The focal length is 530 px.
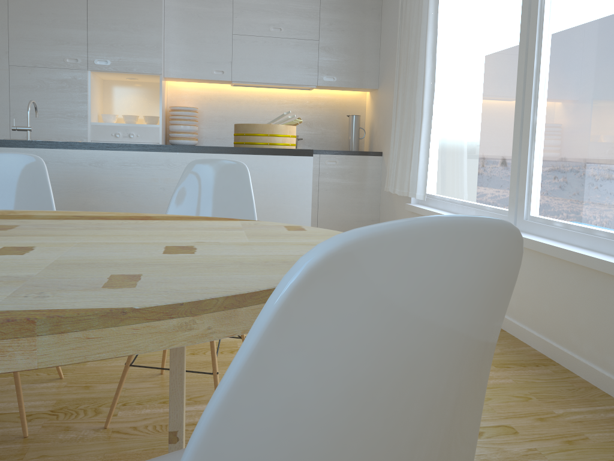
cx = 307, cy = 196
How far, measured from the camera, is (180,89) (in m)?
5.14

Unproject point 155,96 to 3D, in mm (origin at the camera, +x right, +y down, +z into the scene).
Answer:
(-1453, -959, 5094)

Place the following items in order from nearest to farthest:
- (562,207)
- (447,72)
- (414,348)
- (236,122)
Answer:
(414,348) → (562,207) → (447,72) → (236,122)

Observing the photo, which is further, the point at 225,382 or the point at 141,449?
the point at 141,449

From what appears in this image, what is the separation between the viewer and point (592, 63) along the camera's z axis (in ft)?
7.91

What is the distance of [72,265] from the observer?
3.14 feet

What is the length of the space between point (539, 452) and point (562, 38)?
6.28 ft

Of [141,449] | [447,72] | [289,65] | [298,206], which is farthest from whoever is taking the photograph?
[289,65]

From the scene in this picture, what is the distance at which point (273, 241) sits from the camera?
128 centimetres

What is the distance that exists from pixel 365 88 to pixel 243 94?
1.20 m

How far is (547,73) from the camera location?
8.95ft

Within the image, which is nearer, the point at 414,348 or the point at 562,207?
the point at 414,348

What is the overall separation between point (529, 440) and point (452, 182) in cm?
220

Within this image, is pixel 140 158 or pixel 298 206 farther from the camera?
pixel 298 206

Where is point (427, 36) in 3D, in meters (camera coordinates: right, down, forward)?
(0.87, -1.15, 3.82)

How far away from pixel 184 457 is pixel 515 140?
290 centimetres

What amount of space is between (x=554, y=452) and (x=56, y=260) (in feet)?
5.31

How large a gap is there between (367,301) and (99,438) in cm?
167

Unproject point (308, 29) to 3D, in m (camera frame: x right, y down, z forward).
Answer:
(0.01, -1.55, 4.93)

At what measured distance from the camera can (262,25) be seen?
15.9 feet

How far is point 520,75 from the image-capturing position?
2.91m

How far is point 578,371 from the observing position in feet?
7.63

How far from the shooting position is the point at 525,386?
2204 millimetres
